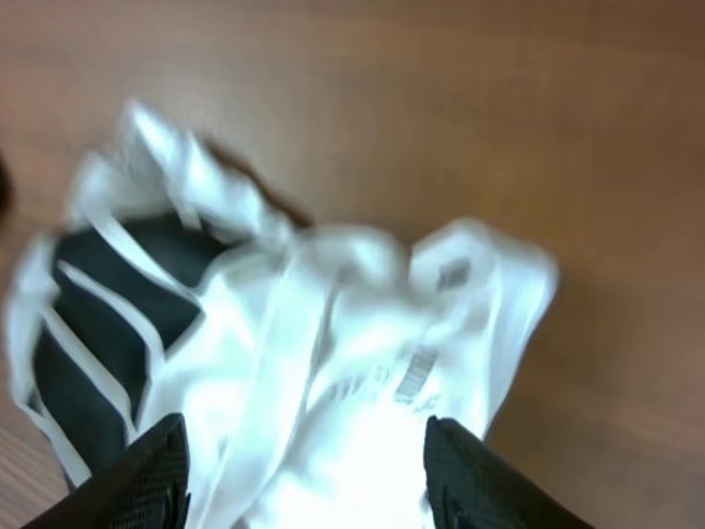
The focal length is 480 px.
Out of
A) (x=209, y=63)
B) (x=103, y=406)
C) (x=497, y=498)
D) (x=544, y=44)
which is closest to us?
(x=497, y=498)

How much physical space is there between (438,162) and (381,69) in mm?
53

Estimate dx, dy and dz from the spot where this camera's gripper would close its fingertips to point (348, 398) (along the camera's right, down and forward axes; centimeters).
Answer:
(0.6, 0.9, 6.1)

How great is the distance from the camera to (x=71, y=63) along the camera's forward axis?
0.272 meters

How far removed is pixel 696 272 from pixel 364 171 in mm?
136

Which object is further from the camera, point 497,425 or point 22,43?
point 22,43

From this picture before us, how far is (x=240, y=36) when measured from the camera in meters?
0.243

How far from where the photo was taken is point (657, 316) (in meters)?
0.190

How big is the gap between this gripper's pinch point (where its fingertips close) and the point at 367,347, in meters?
0.062

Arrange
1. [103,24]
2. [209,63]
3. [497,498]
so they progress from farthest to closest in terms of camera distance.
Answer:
[103,24], [209,63], [497,498]

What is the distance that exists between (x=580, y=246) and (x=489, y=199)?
0.040 meters

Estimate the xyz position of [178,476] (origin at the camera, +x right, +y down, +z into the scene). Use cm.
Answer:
(-3.2, 3.9, 8.5)

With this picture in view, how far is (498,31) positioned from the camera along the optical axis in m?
0.211

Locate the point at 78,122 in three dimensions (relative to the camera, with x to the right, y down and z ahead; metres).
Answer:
(-0.162, -0.084, 0.268)

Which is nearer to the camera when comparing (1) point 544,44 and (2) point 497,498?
(2) point 497,498

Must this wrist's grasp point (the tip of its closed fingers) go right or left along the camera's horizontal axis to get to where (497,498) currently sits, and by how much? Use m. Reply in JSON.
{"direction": "right", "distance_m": 0.026}

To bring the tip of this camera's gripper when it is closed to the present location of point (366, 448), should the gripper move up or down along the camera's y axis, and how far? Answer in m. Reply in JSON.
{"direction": "down", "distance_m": 0.025}

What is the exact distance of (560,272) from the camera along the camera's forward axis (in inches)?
7.84

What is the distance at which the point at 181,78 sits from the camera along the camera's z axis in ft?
0.824

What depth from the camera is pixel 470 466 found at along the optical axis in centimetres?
7.3

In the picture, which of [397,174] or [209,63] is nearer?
[397,174]

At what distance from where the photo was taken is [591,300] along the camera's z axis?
196mm

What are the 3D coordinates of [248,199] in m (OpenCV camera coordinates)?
(-0.050, -0.031, 0.224)

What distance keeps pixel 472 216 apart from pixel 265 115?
113mm

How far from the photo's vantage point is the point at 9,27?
288mm

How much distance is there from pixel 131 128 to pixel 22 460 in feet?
0.674

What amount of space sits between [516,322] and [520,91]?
10.5cm
